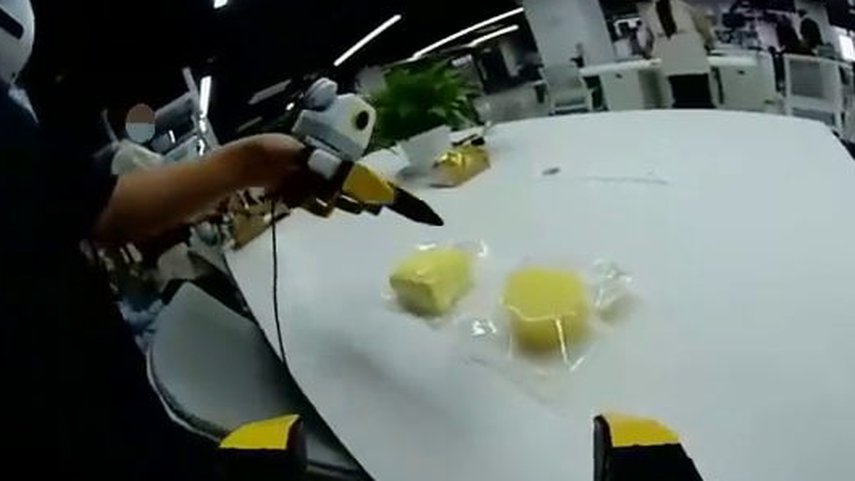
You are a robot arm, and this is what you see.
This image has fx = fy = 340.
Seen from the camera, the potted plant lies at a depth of 85.3 cm.
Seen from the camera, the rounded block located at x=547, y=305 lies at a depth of 29.0 cm.
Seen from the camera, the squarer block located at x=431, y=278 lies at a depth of 39.1 cm.
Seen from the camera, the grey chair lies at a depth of 35.8 cm.
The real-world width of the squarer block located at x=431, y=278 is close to 10.3 cm.
